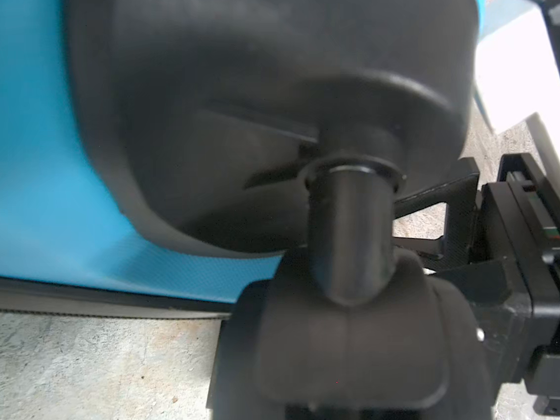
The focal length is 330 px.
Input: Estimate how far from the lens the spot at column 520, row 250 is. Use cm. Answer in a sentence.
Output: From where the picture was taken, the spot at column 520, row 250 is about 10.4 cm away.
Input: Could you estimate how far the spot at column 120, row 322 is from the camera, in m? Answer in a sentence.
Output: In camera coordinates, the spot at column 120, row 322 has a depth of 0.241 m.
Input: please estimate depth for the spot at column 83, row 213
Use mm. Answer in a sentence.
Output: From the lens, the spot at column 83, row 213 is about 76 mm away.
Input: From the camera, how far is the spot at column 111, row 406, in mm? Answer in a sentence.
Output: Along the camera's viewing axis, the spot at column 111, row 406 is 230 mm out.
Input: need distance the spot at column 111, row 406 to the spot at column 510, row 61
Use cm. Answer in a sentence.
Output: The actual distance between the spot at column 111, row 406 and the spot at column 510, row 61 is close to 27.0 cm.
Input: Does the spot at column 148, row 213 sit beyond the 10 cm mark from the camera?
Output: No
